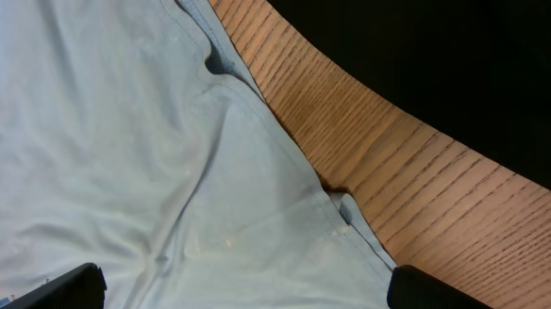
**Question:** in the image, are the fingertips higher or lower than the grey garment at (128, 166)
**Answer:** lower

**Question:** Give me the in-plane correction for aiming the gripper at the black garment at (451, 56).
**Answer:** 0.111 m to the right, 0.058 m up

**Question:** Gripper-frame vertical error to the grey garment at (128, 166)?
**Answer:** 0.034 m down

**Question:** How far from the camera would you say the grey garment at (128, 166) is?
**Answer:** ~0.257 m

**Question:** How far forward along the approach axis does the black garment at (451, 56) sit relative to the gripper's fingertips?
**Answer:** ~0.104 m

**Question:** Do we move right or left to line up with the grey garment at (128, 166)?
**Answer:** left

